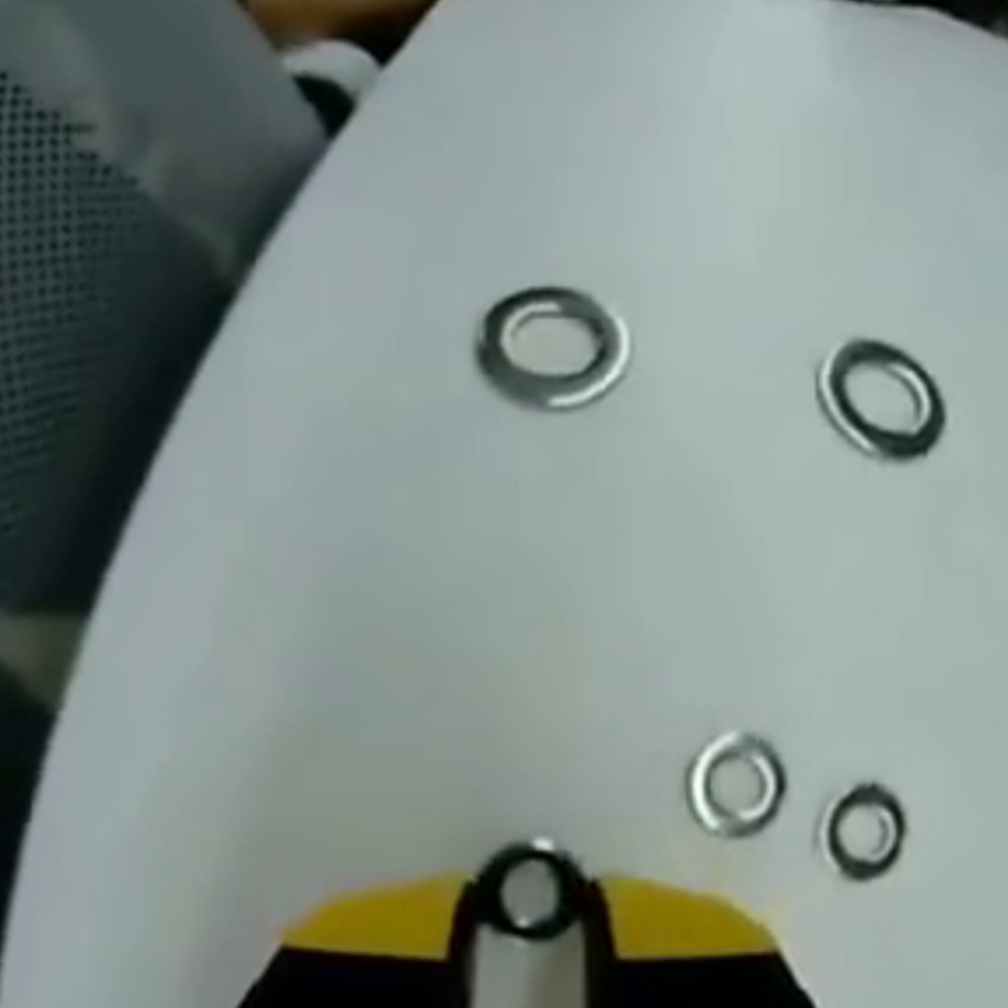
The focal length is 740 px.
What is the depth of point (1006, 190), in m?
0.21
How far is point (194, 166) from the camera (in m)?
0.18
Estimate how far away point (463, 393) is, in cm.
16.7
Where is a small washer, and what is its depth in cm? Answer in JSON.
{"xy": [530, 386], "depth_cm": 16.7}
